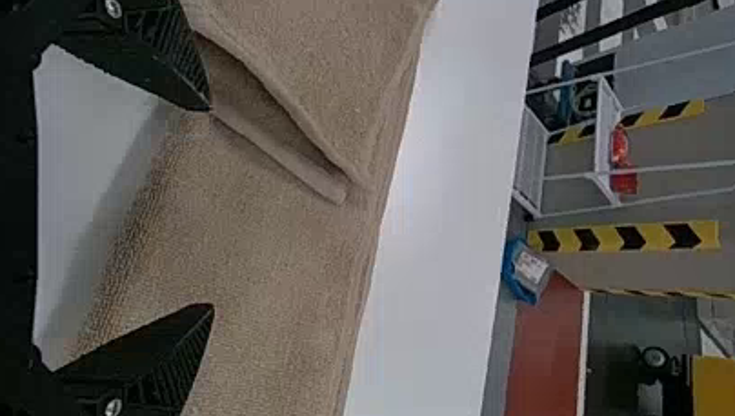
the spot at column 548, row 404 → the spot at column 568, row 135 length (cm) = 151.0
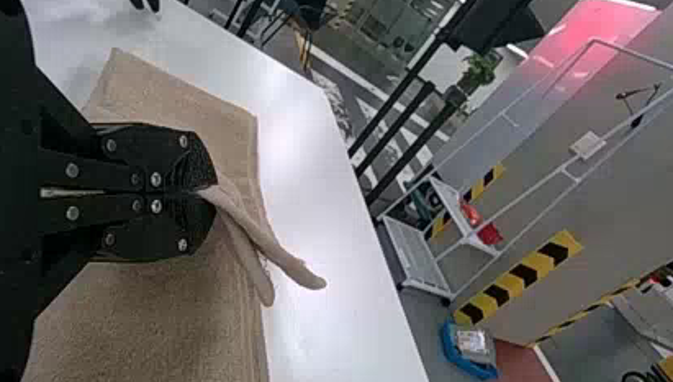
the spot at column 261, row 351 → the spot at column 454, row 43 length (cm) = 211.6
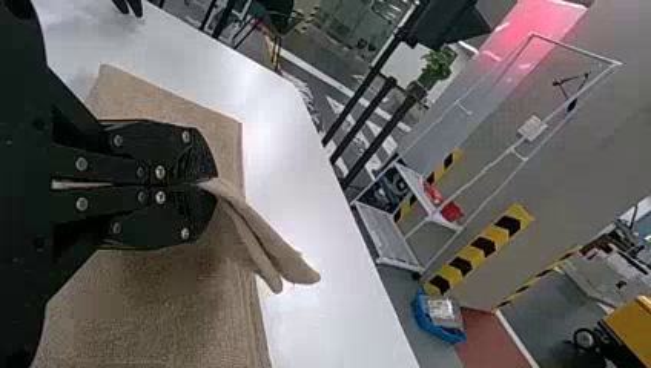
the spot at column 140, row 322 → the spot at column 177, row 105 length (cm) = 30.6
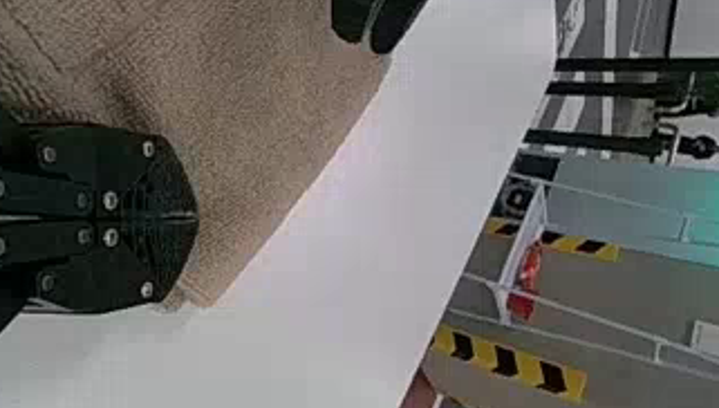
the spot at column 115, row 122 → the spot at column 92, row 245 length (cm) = 5.2
